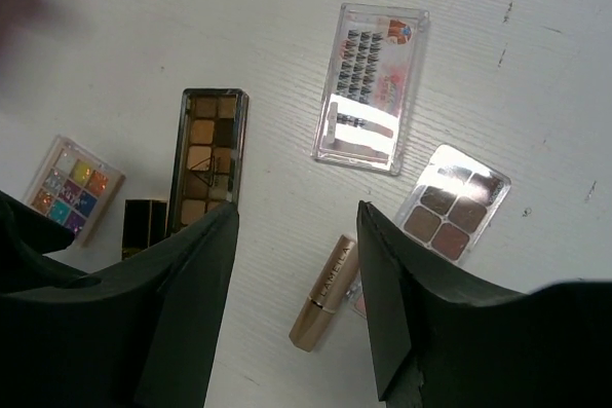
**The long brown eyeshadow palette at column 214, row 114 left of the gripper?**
yep

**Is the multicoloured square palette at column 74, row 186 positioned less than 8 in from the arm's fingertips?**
nope

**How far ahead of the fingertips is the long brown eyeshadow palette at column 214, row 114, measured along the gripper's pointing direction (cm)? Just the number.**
14.8

